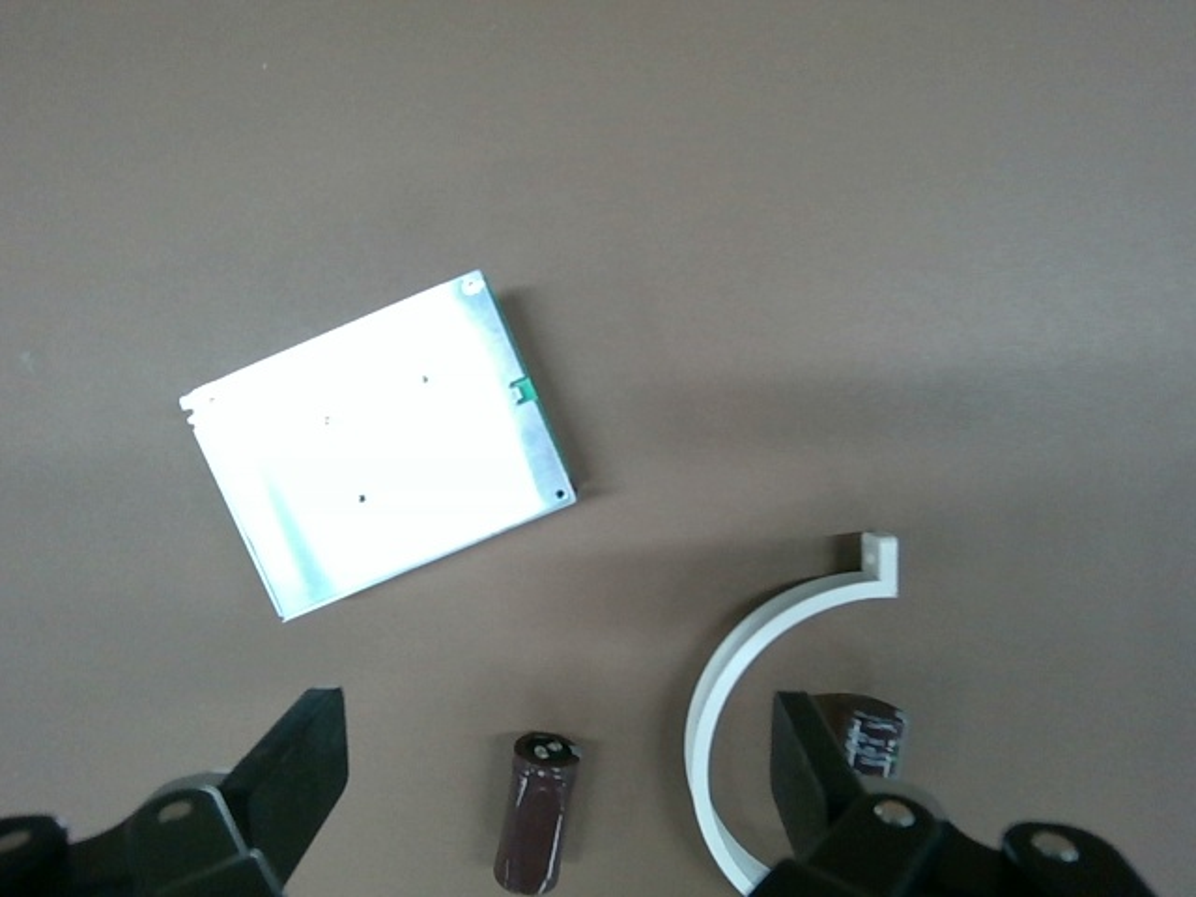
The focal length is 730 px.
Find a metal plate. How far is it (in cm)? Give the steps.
Position in the image: (384, 443)
Edge pixels: (232, 511), (531, 383)
Size in the image = sqrt((531 - 232)**2 + (511 - 383)**2) = 325 px
True size ~ 13.0 cm
Distance = focal length * true size / size in the image = 730 * 13.0 / 325 = 29.2 cm
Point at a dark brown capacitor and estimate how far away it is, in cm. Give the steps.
Position in the image: (546, 757)
Edge pixels: (507, 808), (565, 818)
Size in the image = sqrt((565 - 507)**2 + (818 - 808)**2) = 59 px
True size ~ 2.5 cm
Distance = focal length * true size / size in the image = 730 * 2.5 / 59 = 30.9 cm
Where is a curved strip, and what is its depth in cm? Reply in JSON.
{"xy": [828, 593], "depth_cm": 30.4}
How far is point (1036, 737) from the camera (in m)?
0.34
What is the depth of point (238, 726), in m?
0.33
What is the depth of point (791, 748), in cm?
13.3
